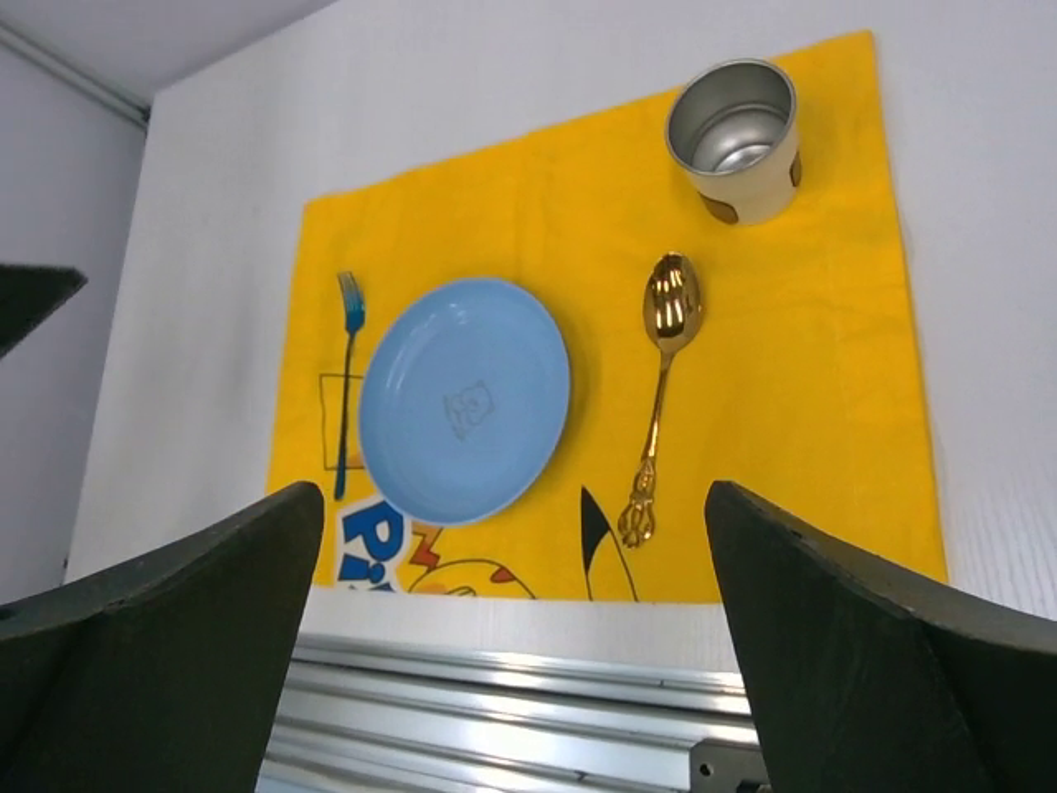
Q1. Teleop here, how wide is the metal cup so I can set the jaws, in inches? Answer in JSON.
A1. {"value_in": 3.1}

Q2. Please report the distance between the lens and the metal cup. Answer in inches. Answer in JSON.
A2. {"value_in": 17.2}

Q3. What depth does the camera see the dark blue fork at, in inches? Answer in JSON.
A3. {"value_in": 24.7}

